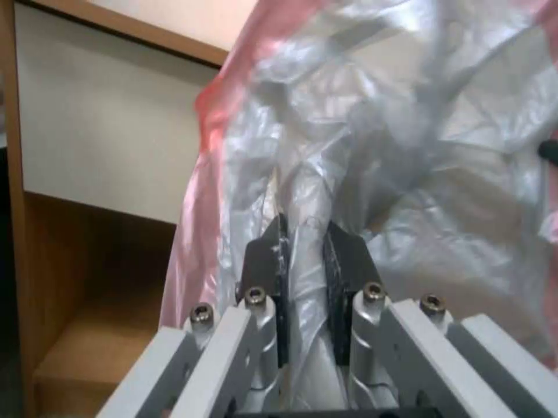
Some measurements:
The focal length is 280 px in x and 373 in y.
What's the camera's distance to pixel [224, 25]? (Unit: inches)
23.0
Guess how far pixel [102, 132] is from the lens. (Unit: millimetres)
315
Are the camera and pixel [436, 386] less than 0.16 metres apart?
yes
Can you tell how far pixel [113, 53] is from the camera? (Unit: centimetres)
29.4
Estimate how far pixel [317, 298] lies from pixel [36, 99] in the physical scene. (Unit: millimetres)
350
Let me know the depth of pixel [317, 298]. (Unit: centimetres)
11.0
